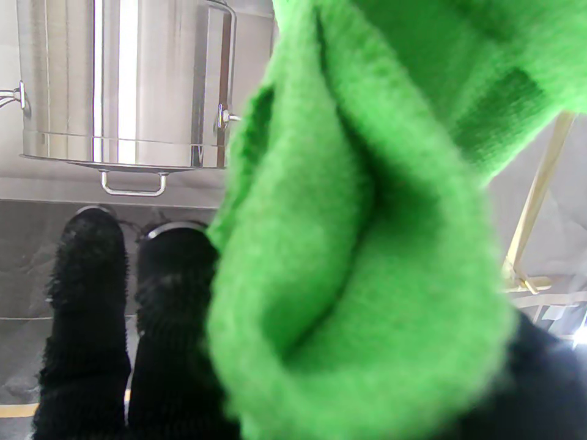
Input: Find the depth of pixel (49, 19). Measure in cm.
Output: 38.6 centimetres.
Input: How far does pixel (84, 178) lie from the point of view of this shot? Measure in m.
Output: 0.433 metres.
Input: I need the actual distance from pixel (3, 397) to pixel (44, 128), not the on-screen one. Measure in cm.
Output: 40.3 centimetres.
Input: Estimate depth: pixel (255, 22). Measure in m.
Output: 0.482 metres.
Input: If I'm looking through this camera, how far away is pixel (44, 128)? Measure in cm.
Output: 40.7 centimetres.
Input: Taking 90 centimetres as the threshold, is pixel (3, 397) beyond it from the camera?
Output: No.
